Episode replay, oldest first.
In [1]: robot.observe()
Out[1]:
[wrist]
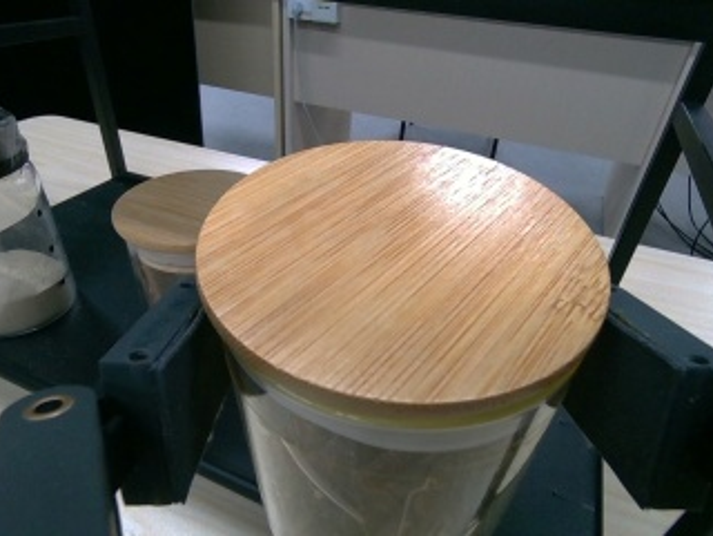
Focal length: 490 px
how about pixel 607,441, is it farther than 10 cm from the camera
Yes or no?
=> No
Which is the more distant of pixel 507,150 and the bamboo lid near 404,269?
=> Pixel 507,150
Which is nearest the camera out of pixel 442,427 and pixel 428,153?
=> Pixel 442,427
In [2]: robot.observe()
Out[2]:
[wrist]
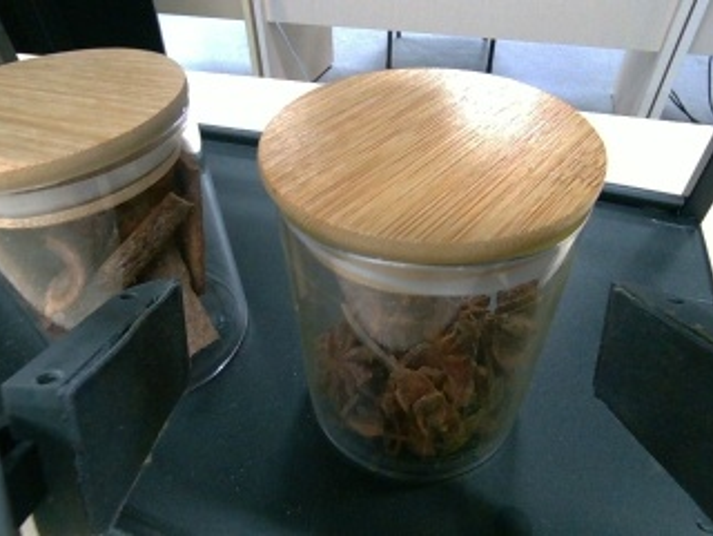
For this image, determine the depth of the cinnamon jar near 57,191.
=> 9.8 cm
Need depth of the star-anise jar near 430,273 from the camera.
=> 8.1 cm
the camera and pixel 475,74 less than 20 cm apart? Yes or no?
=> Yes
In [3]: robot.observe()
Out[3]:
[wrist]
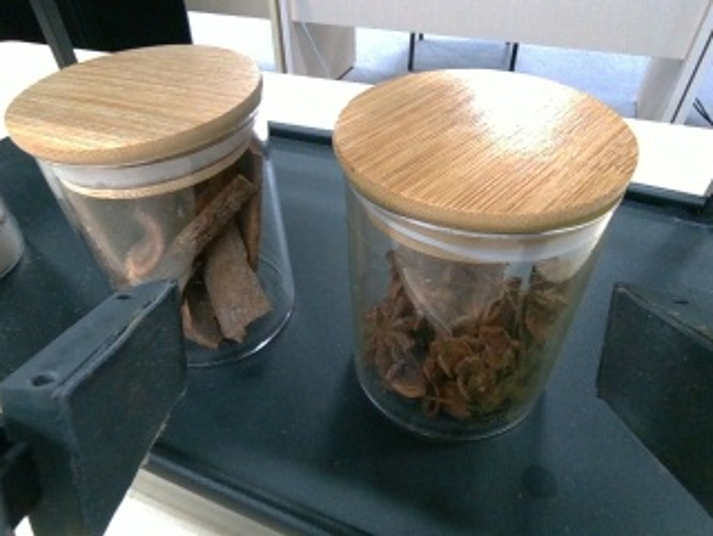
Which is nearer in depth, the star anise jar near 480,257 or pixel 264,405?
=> The star anise jar near 480,257
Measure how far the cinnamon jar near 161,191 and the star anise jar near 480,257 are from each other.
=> 8.0 cm
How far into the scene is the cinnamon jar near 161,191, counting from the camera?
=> 12.1 cm
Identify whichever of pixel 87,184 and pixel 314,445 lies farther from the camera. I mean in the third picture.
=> Pixel 314,445
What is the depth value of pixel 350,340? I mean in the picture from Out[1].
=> 5.5 cm
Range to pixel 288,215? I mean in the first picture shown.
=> 7.3 cm
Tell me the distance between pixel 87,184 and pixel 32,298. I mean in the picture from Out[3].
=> 10.9 cm
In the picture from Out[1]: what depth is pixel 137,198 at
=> 20.4 cm
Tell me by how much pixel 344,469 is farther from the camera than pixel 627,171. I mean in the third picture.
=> 4.3 cm
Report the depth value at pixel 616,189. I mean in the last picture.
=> 9.6 cm
